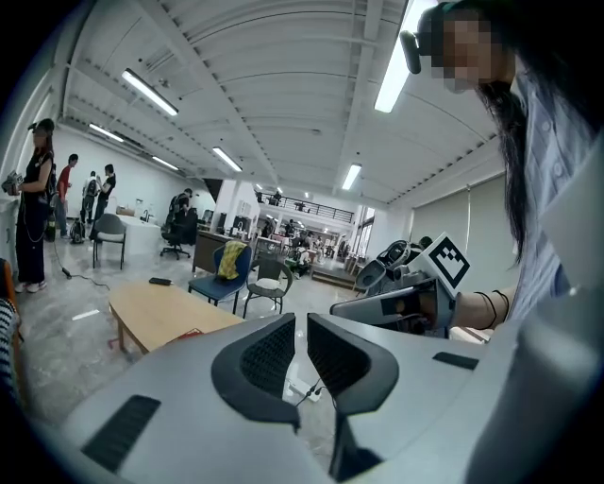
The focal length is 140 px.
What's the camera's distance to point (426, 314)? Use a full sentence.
Seen from the camera, point (426, 314) lies at a depth of 0.13 m.

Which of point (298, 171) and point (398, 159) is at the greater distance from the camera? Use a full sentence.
Of point (298, 171) and point (398, 159), the one sitting further away is point (298, 171).

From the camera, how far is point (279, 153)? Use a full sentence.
Measured from the camera, point (279, 153) is 2.90 m away.

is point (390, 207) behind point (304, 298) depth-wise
Yes.

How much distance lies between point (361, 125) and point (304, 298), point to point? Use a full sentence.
The distance from point (361, 125) to point (304, 298) is 2.99 m.

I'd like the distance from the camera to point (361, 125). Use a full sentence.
The distance from the camera to point (361, 125) comes out to 1.63 m.

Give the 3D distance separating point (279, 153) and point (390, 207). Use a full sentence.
Going straight from point (279, 153) to point (390, 207) covers 3.32 m.

